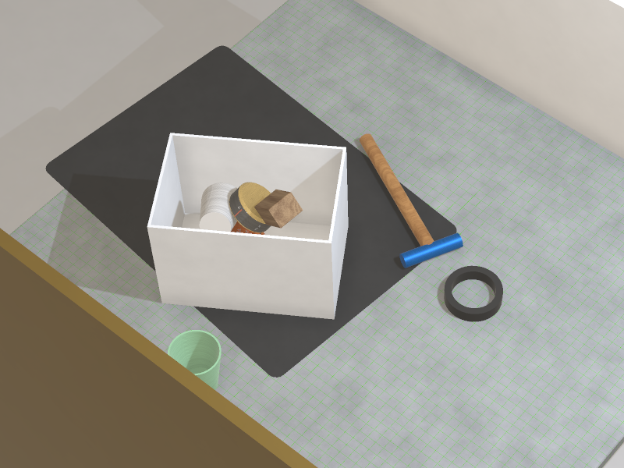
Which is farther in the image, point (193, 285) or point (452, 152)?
point (452, 152)

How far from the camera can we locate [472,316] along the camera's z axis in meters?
2.66

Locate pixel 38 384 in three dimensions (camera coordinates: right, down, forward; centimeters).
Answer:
(-41.2, 22.6, 236.8)

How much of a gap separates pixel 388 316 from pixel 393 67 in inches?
22.60

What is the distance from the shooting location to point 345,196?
2699mm

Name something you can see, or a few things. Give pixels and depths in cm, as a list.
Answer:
- hammer [409, 211]: 278.4 cm

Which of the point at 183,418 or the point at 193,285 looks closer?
the point at 183,418

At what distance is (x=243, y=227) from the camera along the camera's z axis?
270.4cm

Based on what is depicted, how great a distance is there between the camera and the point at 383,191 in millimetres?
2845

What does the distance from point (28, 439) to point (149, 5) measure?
1700 millimetres

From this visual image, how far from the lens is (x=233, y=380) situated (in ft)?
8.59

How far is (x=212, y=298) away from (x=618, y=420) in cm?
70.7

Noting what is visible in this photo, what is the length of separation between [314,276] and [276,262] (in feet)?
0.23

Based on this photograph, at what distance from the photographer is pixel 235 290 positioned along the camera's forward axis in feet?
8.70

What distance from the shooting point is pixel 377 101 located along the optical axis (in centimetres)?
297.5

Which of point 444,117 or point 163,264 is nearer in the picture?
point 163,264

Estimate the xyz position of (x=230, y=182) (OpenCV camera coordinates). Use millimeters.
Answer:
(-142, -89, 2737)

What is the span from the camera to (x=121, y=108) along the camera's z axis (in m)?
3.84
